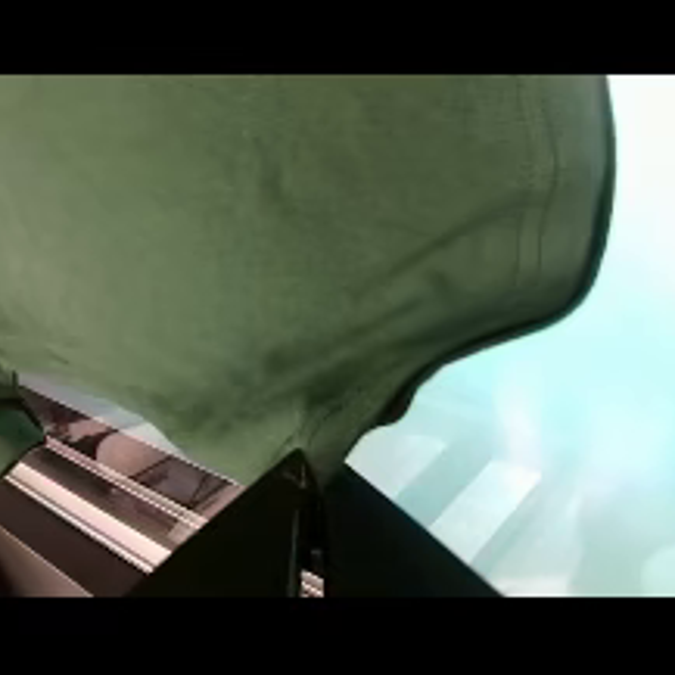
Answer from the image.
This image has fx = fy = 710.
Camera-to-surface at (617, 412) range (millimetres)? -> 211
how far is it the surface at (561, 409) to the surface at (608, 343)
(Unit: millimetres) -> 28
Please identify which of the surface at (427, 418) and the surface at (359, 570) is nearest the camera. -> surface at (359, 570)
